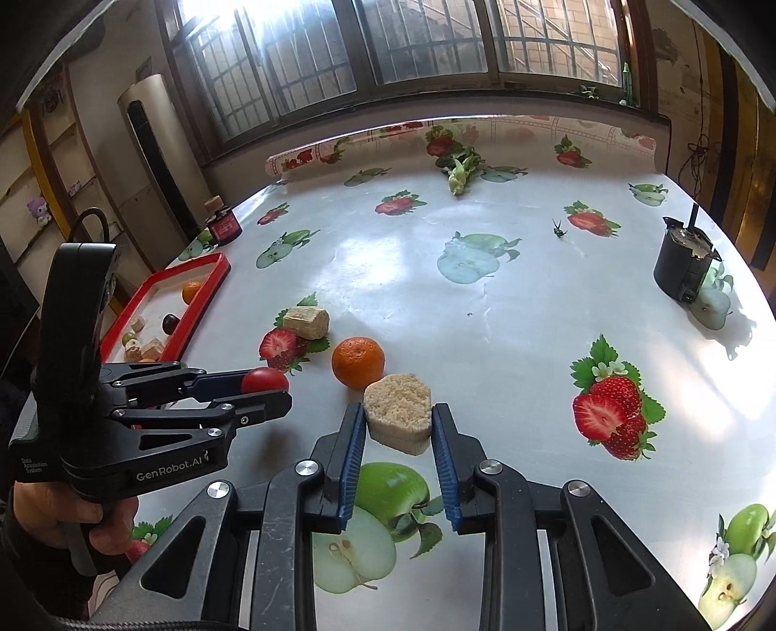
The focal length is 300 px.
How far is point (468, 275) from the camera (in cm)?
26.6
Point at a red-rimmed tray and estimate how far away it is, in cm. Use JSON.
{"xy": [157, 299], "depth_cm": 39.3}
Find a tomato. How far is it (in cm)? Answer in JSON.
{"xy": [262, 380], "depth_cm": 18.1}
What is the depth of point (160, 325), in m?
0.33
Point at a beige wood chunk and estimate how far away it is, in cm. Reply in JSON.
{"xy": [308, 323], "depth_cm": 23.2}
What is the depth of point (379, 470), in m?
0.17
